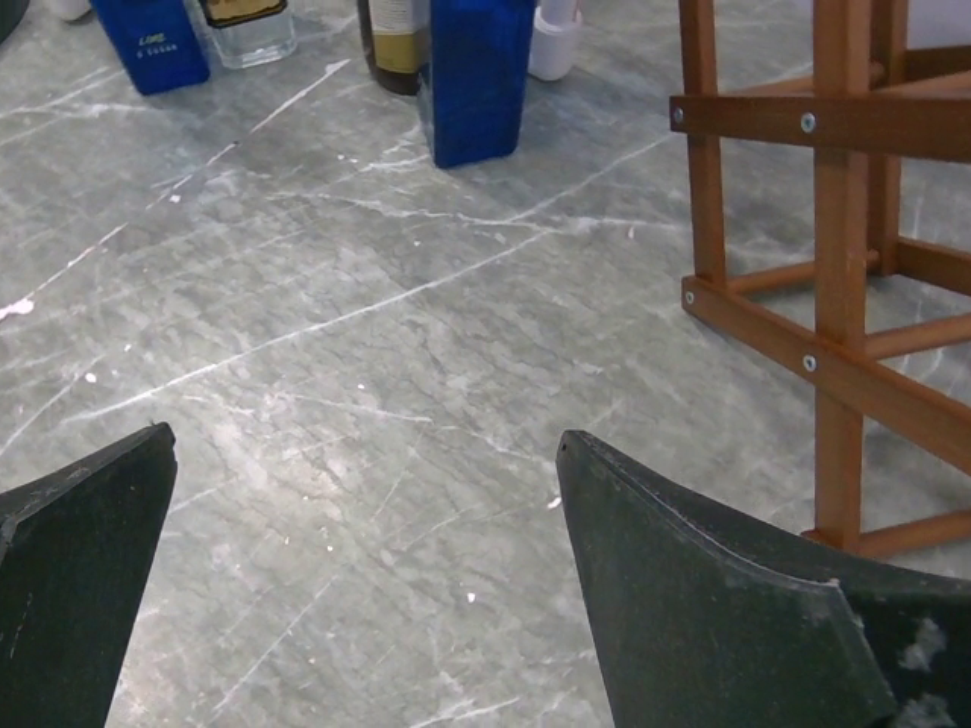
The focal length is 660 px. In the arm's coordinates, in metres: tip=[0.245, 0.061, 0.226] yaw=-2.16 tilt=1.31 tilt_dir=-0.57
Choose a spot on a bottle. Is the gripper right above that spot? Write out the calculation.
Bottle: at (392, 72)
Where the gripper would land: (411, 573)
Gap right in the picture ~ -0.009 m
Gap up in the picture ~ 0.345 m
Picture right, in the arm's axes = (cos(yaw), sin(yaw)) = (cos(-2.16), sin(-2.16)) = (-0.556, -0.831)
Picture up, in the arm's axes = (-sin(yaw), cos(yaw)) = (0.831, -0.556)
Move = gap right * picture right + gap up * picture up = -0.009 * (-0.556, -0.831) + 0.345 * (0.831, -0.556) = (0.292, -0.184) m
New position = tip + move = (0.245, 0.061) + (0.292, -0.184) = (0.537, -0.123) m
Distance to move = sqrt(0.292**2 + (-0.184)**2) = 0.345 m
Lined up (within 0.02 m)? 0.345 >= 0.02, so no
